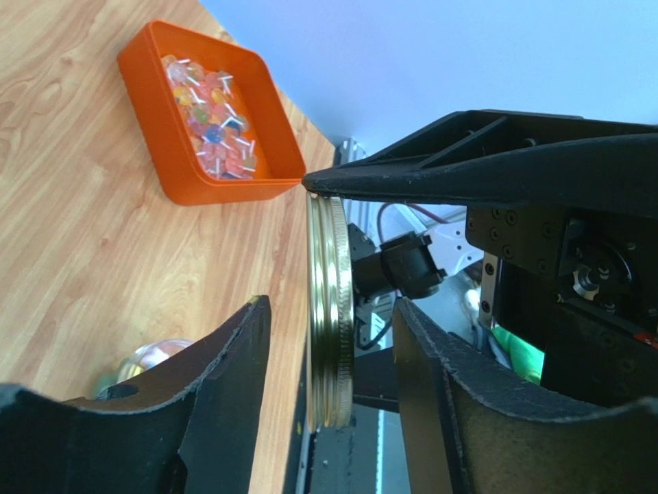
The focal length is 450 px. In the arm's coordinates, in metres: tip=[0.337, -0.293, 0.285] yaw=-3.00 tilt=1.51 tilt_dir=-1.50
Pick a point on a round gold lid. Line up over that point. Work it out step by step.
Round gold lid: pixel (332, 331)
Where the gripper would land: (36, 428)
Error right in the picture ≈ -0.015 m, ignoring height (the point only appears right of the landing spot because of the viewpoint)
Error up in the picture ≈ -0.017 m, ignoring height (the point only appears above the landing spot because of the viewpoint)
Picture right, in the arm's axes = (cos(yaw), sin(yaw)) = (cos(-3.00), sin(-3.00)) = (-0.990, -0.141)
Picture up, in the arm's axes = (-sin(yaw), cos(yaw)) = (0.141, -0.990)
Move = error right × picture right + error up × picture up = -0.015 × (-0.990, -0.141) + (-0.017) × (0.141, -0.990) = (0.012, 0.019) m
Goal = tip + move = (0.337, -0.293) + (0.012, 0.019) = (0.349, -0.274) m
Length of the move = √(0.012² + 0.019²) = 0.022 m
Already lined up (within 0.02 m)? 0.022 ≥ 0.02, so no
